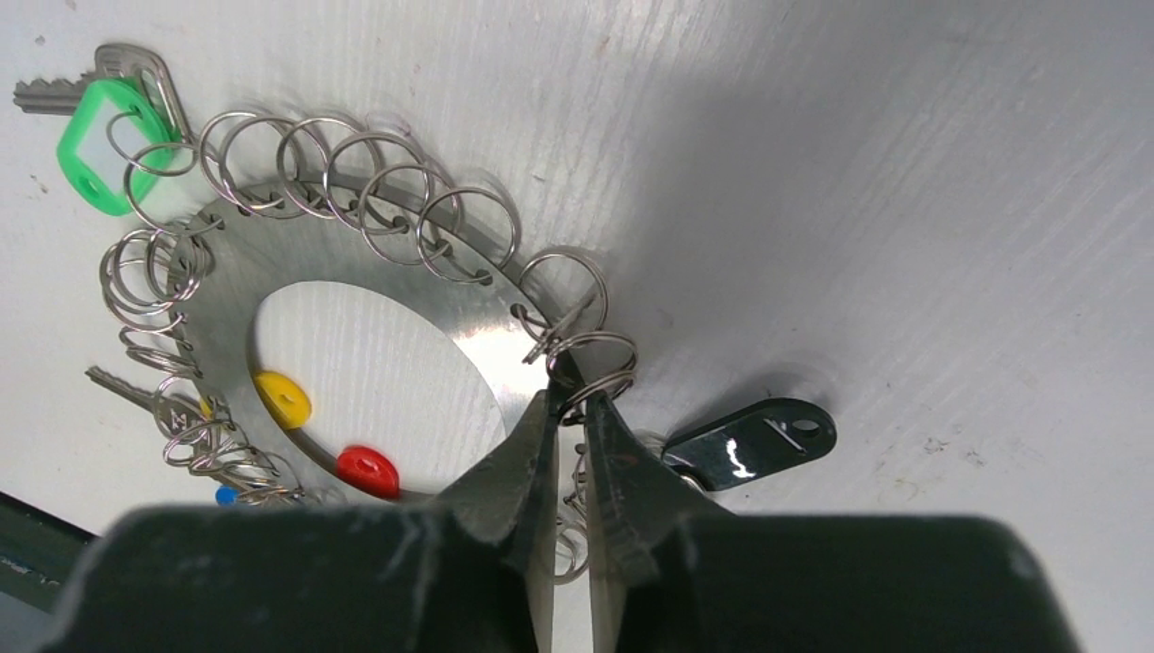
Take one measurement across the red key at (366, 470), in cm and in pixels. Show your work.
Real size ≈ 2.3 cm
Edges: (338, 456), (399, 486)
Size in pixels = √((399 - 338)² + (486 - 456)²) = 68 px
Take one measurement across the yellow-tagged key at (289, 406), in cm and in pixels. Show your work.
Real size ≈ 2.2 cm
Edges: (266, 372), (302, 425)
Size in pixels = √((302 - 266)² + (425 - 372)²) = 64 px
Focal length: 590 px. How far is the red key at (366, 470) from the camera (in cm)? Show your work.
Depth = focal length · real size / size in pixels = 590 · 2.3 / 68 = 20.0 cm
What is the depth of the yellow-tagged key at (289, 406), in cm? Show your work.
Depth = focal length · real size / size in pixels = 590 · 2.2 / 64 = 20.3 cm
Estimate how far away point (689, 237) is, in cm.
12.6
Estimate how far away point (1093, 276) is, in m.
0.109
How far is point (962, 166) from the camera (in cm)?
10.5
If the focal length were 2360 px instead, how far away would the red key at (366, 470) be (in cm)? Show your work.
Depth = focal length · real size / size in pixels = 2360 · 2.3 / 68 = 79.8 cm
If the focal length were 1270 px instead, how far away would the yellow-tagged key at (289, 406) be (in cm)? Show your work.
Depth = focal length · real size / size in pixels = 1270 · 2.2 / 64 = 43.7 cm
